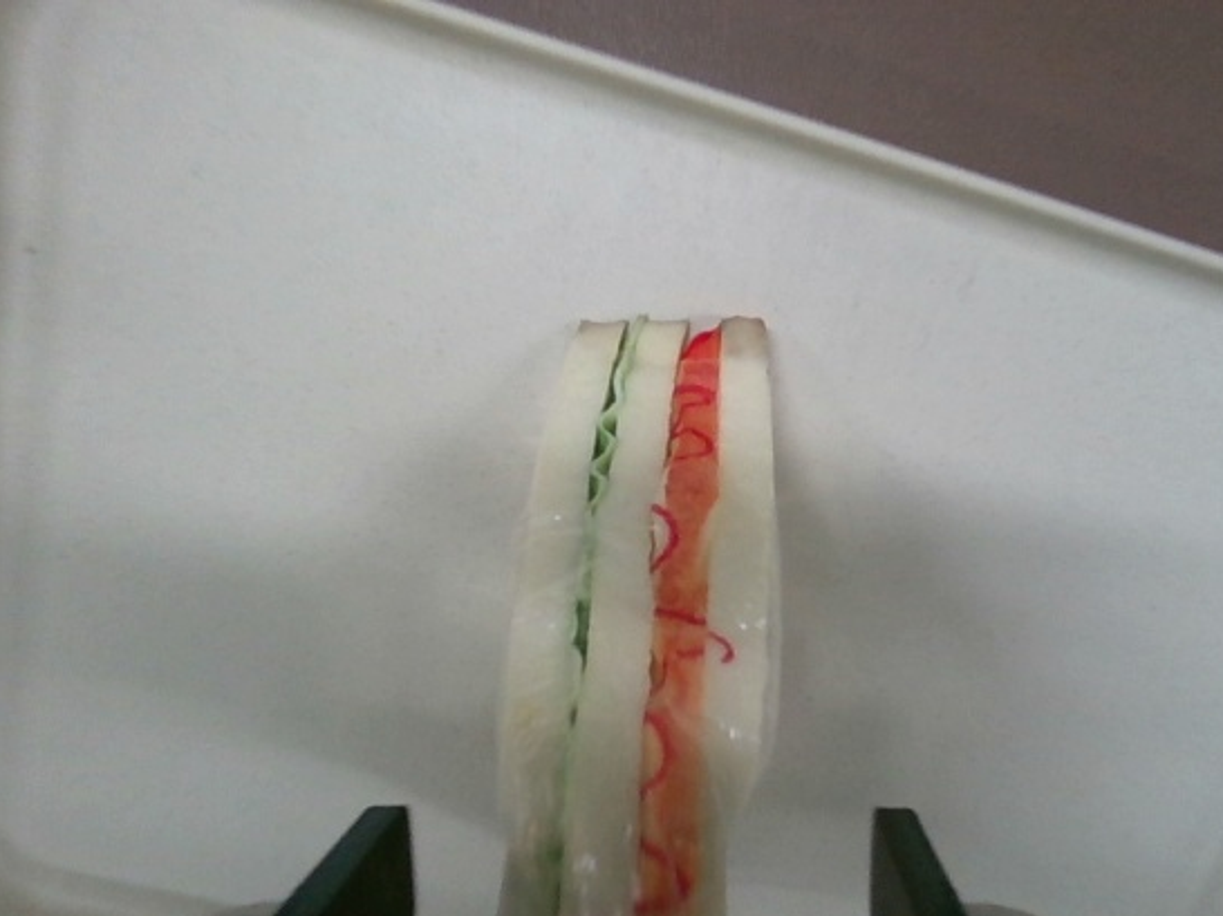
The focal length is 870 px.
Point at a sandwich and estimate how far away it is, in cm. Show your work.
Location: (643, 650)
Endpoints: (501, 692), (776, 701)
Span in the image = sqrt((776 - 501)**2 + (701 - 692)**2) = 275 px
Physical span ~ 4.9 cm
Distance from the camera = focal length * physical span / span in the image = 870 * 4.9 / 275 = 15.5 cm
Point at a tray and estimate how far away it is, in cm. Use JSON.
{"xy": [263, 337], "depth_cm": 21.2}
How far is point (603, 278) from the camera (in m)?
0.210
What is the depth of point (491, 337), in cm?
21.3
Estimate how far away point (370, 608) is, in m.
0.231
